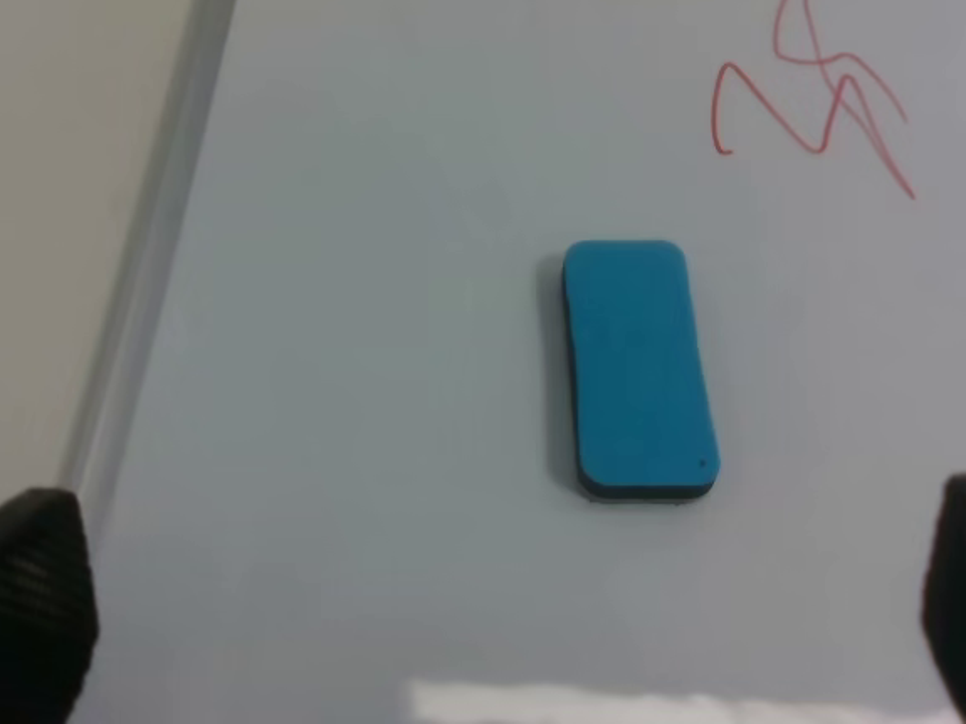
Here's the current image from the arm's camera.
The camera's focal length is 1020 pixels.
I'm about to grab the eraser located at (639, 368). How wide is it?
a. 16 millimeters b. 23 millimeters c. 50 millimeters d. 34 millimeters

c.

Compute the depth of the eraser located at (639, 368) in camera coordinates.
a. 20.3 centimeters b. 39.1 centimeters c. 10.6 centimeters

b.

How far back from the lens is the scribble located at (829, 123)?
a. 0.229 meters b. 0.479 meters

b.

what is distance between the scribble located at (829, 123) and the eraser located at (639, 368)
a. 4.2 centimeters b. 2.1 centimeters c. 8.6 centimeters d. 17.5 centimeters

d.

